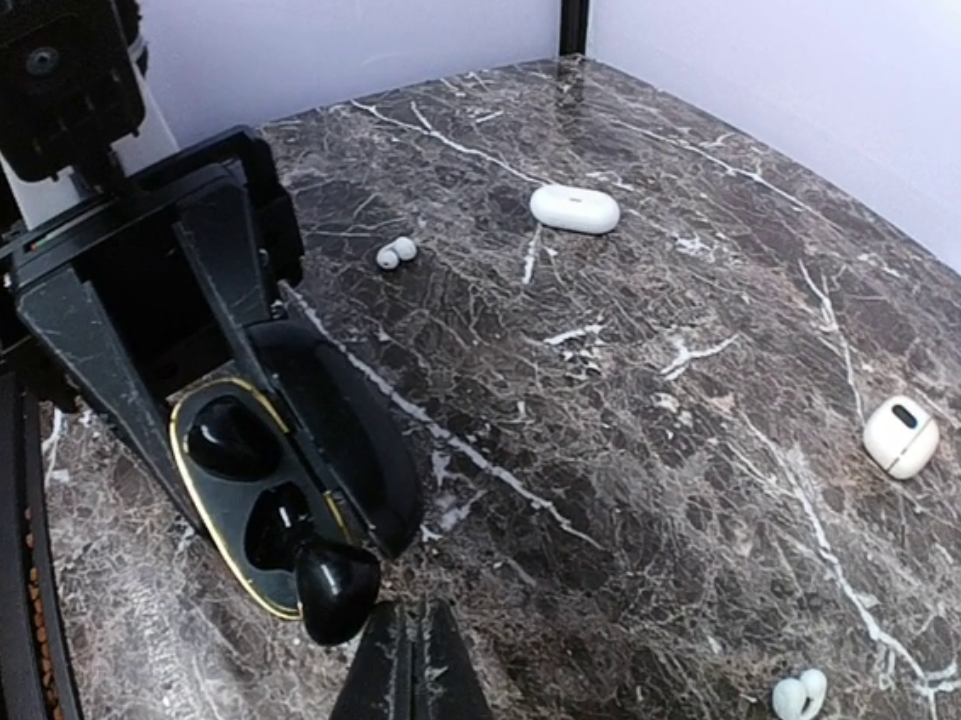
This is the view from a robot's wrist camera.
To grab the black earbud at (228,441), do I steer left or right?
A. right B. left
B
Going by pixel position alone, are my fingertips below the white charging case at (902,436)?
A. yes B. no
A
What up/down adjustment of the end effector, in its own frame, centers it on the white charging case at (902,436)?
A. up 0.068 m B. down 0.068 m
B
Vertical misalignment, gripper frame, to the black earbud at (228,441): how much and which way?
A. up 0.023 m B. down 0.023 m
A
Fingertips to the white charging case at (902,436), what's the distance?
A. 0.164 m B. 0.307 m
B
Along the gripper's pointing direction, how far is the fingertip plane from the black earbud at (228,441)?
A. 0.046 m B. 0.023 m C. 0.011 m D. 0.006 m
B
